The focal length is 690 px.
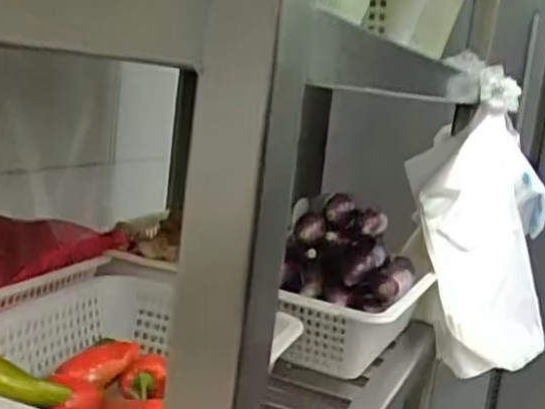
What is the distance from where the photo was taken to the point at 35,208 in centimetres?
110.3

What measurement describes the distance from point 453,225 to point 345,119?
0.679 feet

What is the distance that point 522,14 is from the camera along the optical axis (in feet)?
5.435

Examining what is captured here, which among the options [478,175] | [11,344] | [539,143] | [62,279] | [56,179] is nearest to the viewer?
[11,344]

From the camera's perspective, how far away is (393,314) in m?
0.781

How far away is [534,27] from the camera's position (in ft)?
5.632

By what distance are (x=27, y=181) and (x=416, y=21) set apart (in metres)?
0.617

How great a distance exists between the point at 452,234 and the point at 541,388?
3.354ft

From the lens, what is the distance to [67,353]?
2.217ft

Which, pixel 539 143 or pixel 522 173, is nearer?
pixel 522 173

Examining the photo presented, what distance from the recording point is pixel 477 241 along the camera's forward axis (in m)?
0.968

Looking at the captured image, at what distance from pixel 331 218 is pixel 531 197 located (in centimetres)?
34.3

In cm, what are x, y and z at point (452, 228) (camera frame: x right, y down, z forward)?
(24.7, 3.2, 95.3)

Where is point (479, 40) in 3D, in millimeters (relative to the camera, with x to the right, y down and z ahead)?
(302, -239, 1014)

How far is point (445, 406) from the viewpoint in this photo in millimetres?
1855

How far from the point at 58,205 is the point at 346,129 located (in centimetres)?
48.7

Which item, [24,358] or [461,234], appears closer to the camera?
[24,358]

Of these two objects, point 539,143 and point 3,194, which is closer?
point 3,194

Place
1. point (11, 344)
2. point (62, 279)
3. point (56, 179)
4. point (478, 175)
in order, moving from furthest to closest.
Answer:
point (56, 179)
point (478, 175)
point (62, 279)
point (11, 344)

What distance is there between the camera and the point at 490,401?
184.5 centimetres

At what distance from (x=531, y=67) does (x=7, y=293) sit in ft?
4.459

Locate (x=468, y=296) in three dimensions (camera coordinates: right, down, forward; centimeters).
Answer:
(27.1, 12.7, 96.3)

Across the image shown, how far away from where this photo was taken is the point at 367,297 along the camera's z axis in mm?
808
